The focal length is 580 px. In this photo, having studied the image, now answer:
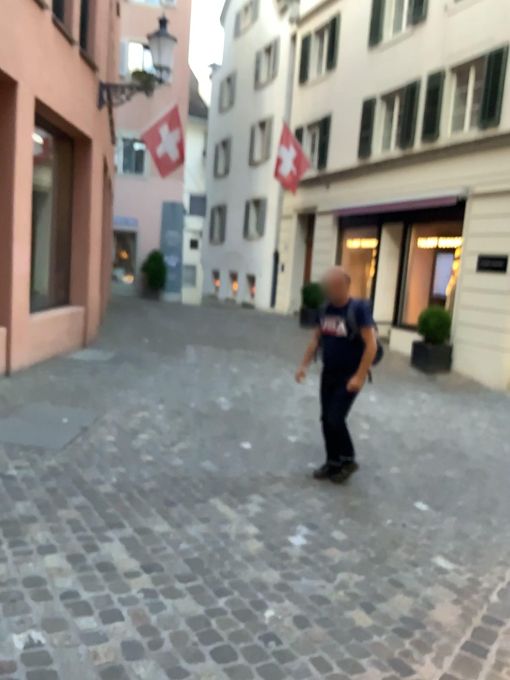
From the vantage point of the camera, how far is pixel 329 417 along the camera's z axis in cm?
434

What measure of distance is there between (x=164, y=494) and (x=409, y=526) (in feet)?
5.31

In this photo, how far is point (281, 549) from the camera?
308 centimetres

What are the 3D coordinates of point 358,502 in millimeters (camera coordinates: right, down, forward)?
(734, 1190, 4039)

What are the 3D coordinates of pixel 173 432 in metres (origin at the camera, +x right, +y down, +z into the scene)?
(-0.69, 0.85, 4.85)

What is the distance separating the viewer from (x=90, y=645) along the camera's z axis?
2018 mm

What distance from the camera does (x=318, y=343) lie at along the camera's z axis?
14.3 ft

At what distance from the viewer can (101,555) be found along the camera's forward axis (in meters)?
2.70

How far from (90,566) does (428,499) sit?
282 centimetres

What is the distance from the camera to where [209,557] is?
2.85 meters

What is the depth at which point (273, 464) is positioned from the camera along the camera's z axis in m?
4.39

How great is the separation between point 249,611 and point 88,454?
6.63 feet

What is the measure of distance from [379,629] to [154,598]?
3.18 feet

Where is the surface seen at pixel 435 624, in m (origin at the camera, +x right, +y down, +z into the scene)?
(0.81, 1.31, 2.58)

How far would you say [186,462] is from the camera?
424 cm

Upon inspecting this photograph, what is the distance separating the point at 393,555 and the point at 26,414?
2.98 meters

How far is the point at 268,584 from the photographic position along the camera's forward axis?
2.69 meters
